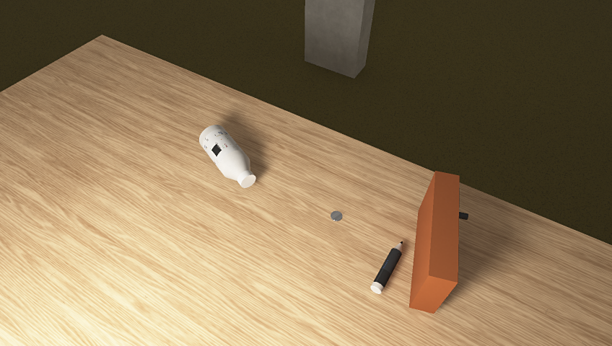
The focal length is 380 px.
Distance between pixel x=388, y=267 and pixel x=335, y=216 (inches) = 5.0
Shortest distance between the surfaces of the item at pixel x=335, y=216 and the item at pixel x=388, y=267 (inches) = 3.8
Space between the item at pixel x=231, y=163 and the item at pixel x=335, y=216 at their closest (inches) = 5.8
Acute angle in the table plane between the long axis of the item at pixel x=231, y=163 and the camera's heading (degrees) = 37
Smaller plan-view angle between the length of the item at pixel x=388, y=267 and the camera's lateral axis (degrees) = 57
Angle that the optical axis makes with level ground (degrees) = 51
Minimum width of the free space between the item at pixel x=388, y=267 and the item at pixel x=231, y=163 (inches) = 10.2
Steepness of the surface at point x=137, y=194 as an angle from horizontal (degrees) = 0
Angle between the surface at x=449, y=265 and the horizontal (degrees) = 0
